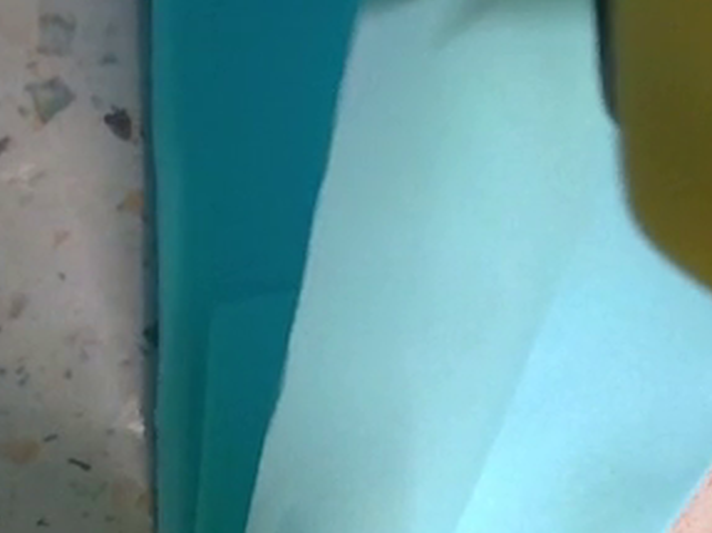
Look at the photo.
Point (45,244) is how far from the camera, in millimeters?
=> 71 millimeters
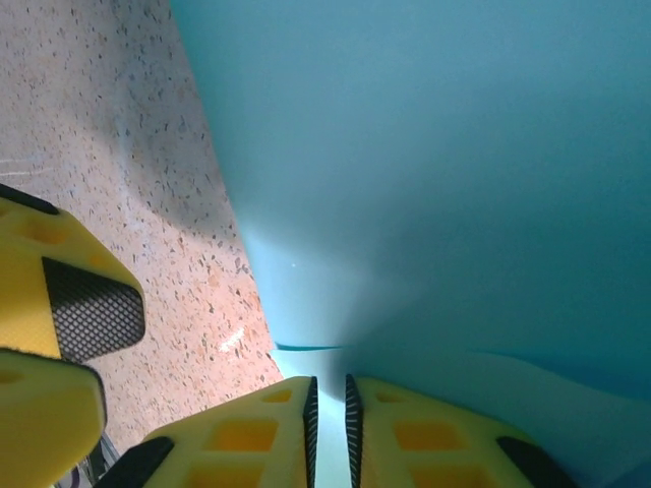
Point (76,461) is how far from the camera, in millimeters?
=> 64 millimeters
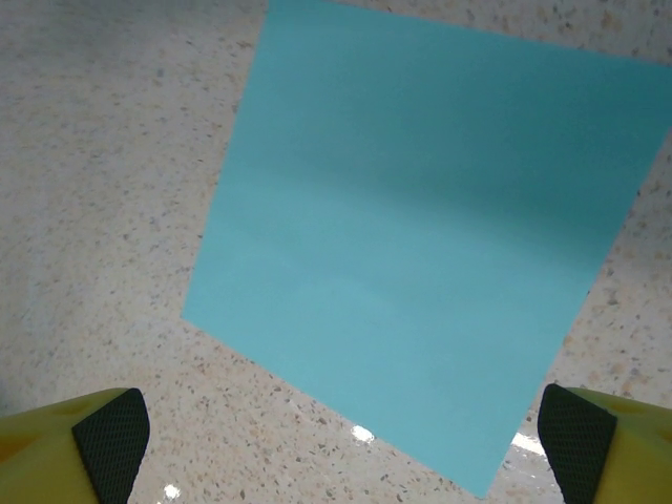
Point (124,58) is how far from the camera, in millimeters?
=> 258 millimeters
